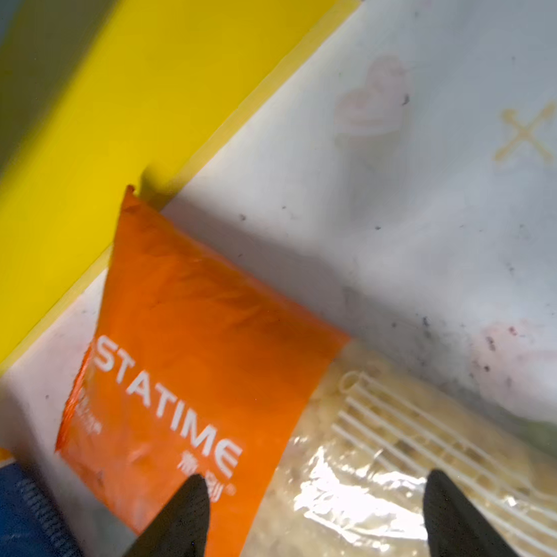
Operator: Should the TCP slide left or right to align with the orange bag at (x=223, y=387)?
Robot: left
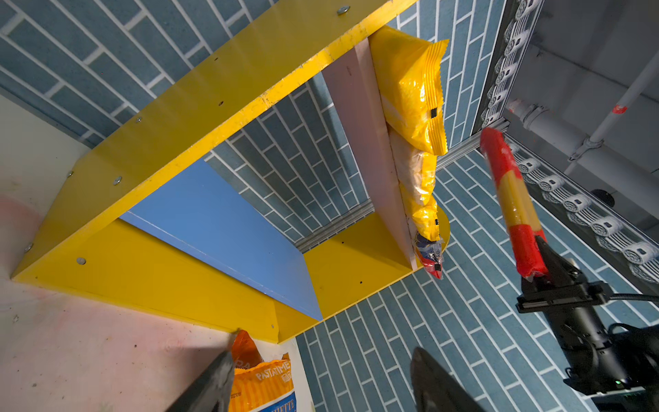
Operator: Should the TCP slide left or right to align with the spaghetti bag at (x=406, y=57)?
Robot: right
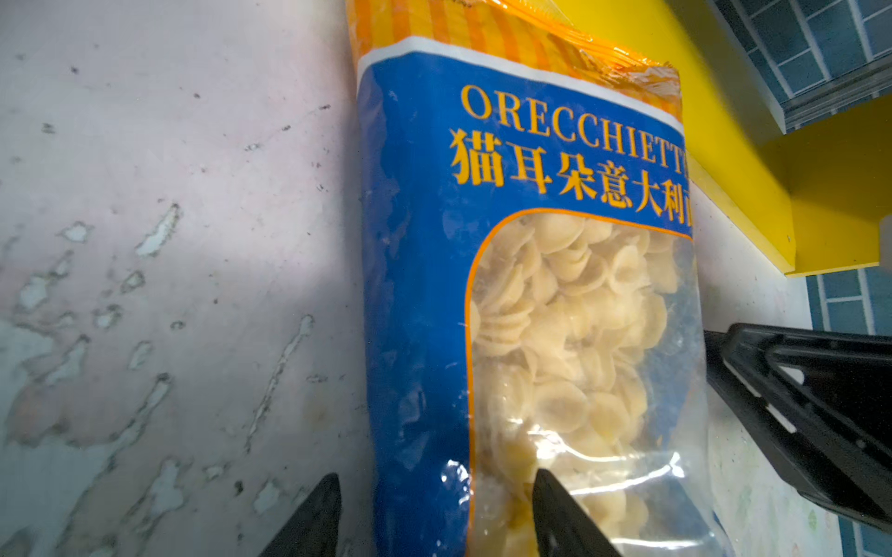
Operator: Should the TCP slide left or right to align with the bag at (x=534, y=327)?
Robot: right
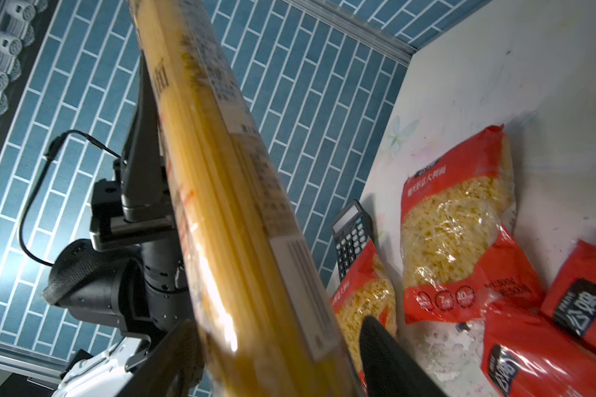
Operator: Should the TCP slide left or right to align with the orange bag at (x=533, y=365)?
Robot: right
